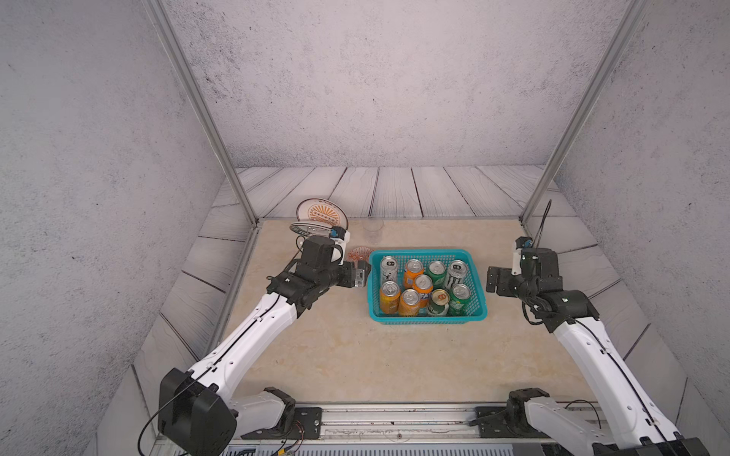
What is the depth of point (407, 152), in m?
1.032
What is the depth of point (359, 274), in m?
0.702
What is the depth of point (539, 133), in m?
0.979
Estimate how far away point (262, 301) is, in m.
0.522
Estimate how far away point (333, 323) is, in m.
0.937
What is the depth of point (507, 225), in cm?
121.8
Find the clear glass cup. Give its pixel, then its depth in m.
(374, 226), 1.126 m
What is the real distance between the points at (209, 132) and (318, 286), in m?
0.708
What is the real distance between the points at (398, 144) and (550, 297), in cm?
69.7
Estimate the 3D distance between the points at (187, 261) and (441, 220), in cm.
94.5
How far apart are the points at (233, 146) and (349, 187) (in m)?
0.437
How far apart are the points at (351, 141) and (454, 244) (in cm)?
55.7
